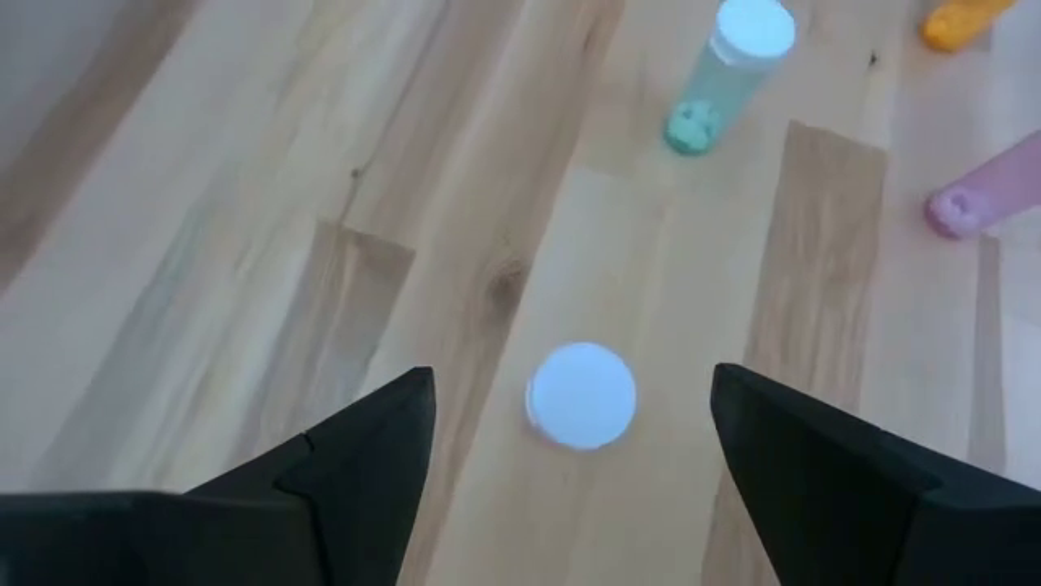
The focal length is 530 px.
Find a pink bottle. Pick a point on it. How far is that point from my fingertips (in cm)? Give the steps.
Where the fingertips would meet: at (574, 390), depth: about 11.0 cm
Pink bottle: at (996, 192), depth: about 19.9 cm
Ahead = object depth - fingertip depth = 19.9 - 11.0 = 8.9 cm
Right of the fingertips: about 16.9 cm
Down from the fingertips: about -5.9 cm
Straight-line distance = sqrt(ahead^2 + right^2 + down^2) = sqrt(8.9^2 + 16.9^2 + (-5.9)^2) = 20.0 cm
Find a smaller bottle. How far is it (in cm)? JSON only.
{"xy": [750, 43], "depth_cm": 16.7}
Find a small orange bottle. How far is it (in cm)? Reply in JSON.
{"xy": [945, 38], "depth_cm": 24.9}
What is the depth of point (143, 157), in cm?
20.7
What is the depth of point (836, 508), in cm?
7.0
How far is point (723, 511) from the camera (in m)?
0.186
